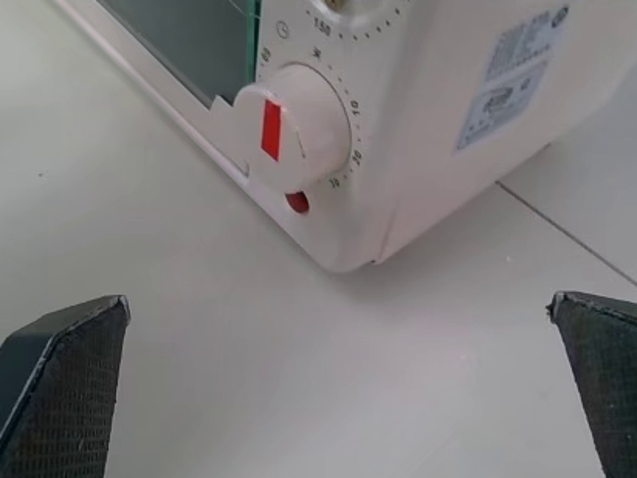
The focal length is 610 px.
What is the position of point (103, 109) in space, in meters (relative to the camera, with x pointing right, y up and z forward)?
(-0.113, 0.068, 0.315)

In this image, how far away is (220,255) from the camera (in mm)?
262

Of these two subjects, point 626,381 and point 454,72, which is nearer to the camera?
point 626,381

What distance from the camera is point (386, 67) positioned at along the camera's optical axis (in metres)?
0.16

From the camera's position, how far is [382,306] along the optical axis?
0.25 m

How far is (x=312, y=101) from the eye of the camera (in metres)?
0.18

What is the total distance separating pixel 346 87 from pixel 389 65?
15 mm

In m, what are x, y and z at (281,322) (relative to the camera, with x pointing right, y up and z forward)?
(-0.015, -0.033, 0.244)

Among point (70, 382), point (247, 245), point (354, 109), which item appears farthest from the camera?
point (247, 245)

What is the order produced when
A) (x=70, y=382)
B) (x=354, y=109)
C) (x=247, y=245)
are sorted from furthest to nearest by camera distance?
(x=247, y=245) > (x=354, y=109) > (x=70, y=382)

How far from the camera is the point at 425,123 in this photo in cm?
18.8

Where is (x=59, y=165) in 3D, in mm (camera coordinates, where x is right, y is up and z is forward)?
(-125, 36, 287)

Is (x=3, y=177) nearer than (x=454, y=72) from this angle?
No

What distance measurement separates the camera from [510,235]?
0.29 meters

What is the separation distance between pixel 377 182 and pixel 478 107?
0.133 feet

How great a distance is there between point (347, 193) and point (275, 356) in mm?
73

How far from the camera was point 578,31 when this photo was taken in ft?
0.69

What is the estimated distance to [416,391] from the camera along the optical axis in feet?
0.75

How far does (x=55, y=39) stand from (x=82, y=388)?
0.32 m

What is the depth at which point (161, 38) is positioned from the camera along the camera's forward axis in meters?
0.25

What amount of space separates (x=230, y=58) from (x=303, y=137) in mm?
53

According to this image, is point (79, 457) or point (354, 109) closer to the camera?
point (79, 457)
